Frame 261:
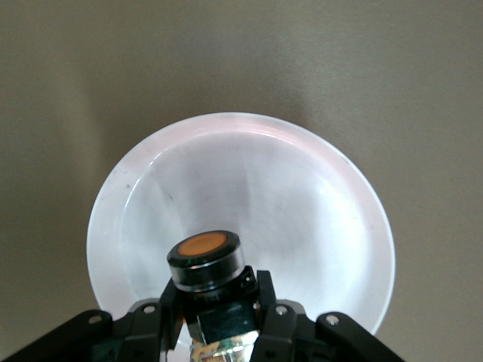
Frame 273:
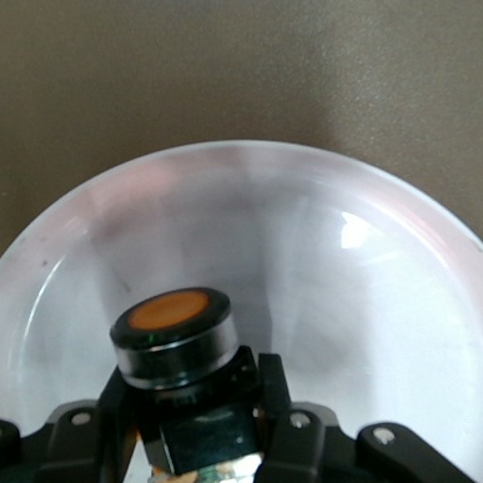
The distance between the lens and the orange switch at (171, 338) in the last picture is 12.7 centimeters.
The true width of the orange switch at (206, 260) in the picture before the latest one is 3.3 centimeters.
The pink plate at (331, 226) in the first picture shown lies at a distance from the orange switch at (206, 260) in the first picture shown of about 8.5 centimeters.
